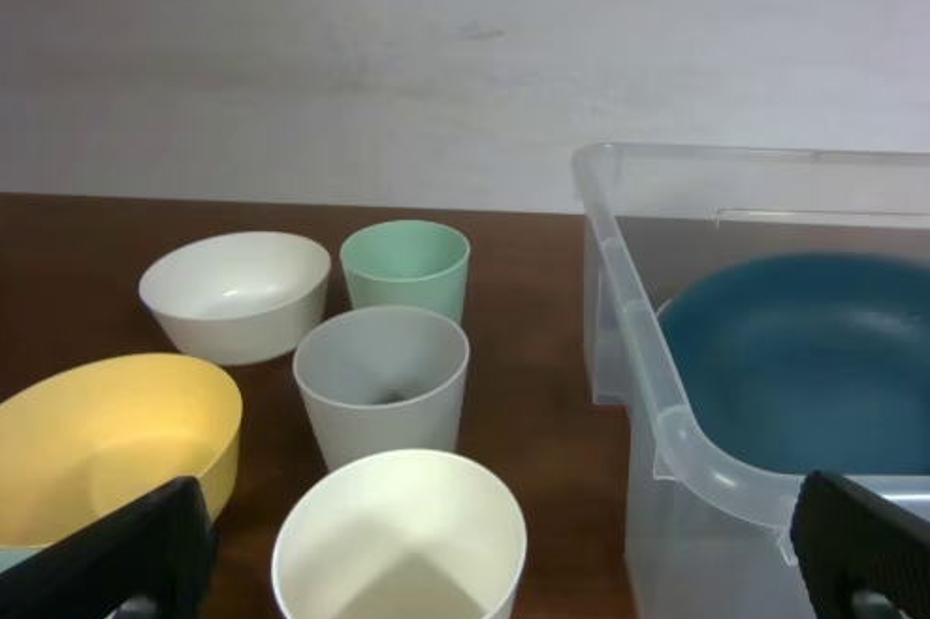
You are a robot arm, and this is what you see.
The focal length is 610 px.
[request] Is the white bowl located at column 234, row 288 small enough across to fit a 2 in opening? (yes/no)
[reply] No
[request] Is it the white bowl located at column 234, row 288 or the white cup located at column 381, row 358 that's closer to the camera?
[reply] The white cup
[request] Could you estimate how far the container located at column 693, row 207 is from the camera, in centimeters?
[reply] Around 39.4 cm
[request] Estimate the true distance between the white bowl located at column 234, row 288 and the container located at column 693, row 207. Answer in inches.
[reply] Around 13.1 in
